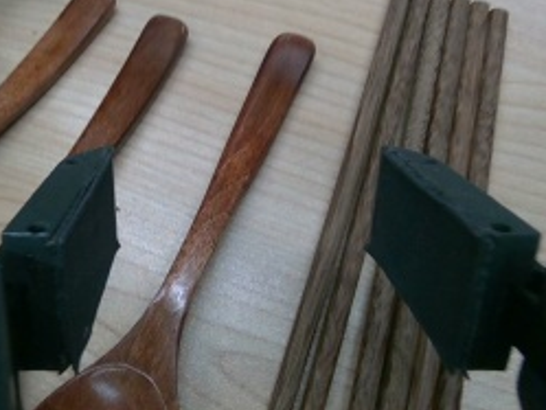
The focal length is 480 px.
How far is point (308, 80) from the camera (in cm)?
16.9
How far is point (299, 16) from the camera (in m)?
0.184
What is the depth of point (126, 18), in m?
0.184
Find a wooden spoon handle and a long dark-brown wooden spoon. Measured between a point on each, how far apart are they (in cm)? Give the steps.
Wooden spoon handle: at (163, 40), depth ≈ 16.8 cm
Long dark-brown wooden spoon: at (130, 380), depth ≈ 11.3 cm
Gap across the image ≈ 9.3 cm
Depth gap = 16.8 − 11.3 = 5.5 cm
Total distance = √(gap across the image² + depth gap²) = √(9.3² + 5.5²) = 10.8 cm
